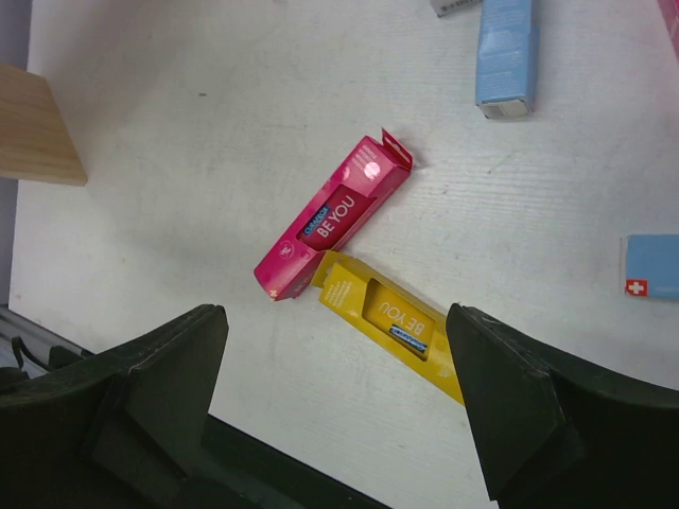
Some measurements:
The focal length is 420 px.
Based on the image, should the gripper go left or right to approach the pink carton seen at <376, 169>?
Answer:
Right
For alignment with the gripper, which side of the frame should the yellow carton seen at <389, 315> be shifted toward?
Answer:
Left
